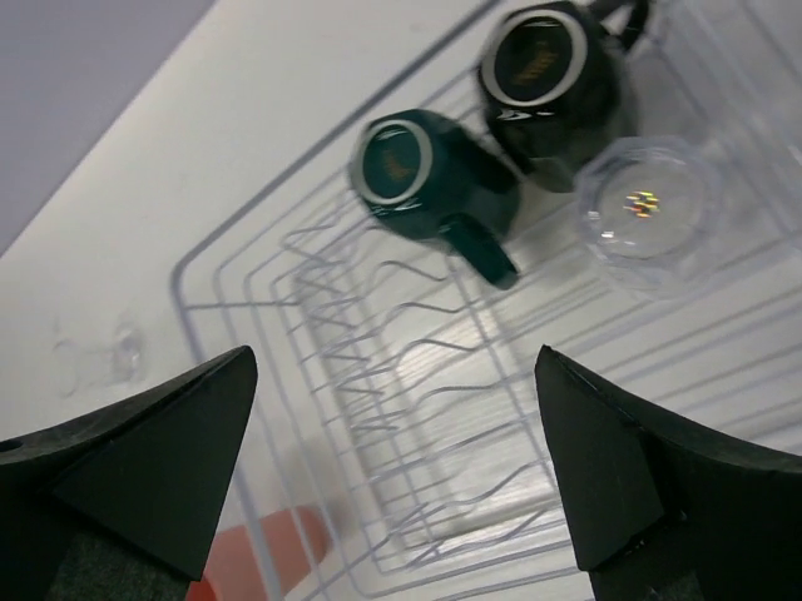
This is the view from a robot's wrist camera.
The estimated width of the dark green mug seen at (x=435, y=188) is 6.4 centimeters.
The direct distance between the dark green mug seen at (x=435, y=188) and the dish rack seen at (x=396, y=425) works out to 23.2 centimeters.
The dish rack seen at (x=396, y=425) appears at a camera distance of 42.1 centimeters.
